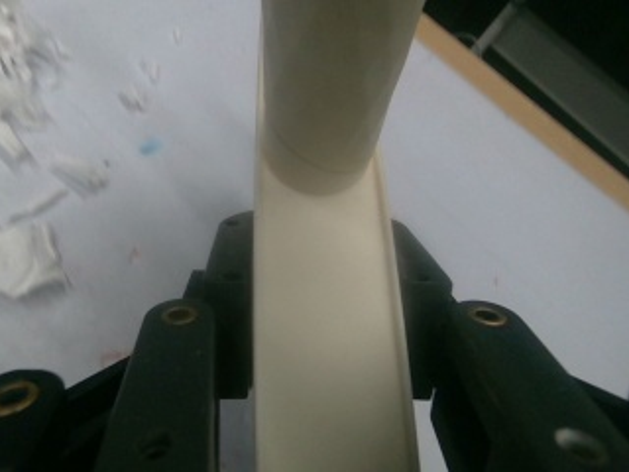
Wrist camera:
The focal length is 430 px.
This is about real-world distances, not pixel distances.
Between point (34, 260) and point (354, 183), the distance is 13.6 cm.
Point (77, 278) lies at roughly 16.2 cm from the camera.
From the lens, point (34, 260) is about 15.8 cm away.
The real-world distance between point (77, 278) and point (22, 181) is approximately 5.1 cm.
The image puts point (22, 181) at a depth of 17.1 cm.
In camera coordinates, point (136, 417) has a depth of 5.0 cm.
